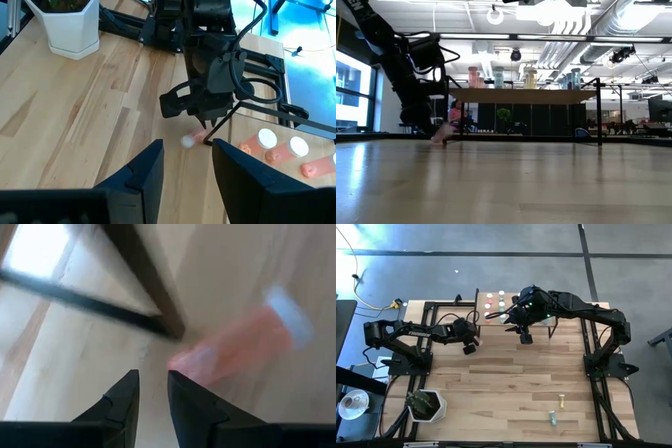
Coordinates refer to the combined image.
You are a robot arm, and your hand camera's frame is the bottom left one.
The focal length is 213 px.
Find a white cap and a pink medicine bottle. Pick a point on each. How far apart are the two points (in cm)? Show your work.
White cap: pixel (287, 322), depth ≈ 11.2 cm
Pink medicine bottle: pixel (234, 345), depth ≈ 11.8 cm
Difference across the image ≈ 2.8 cm
Depth difference = 11.8 - 11.2 = 0.6 cm
Straight-line distance = sqrt(difference across the image^2 + depth difference^2) = sqrt(2.8^2 + 0.6^2) = 2.9 cm
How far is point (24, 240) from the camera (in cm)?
18.1
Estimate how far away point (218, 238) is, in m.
0.130
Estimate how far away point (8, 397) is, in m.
0.161
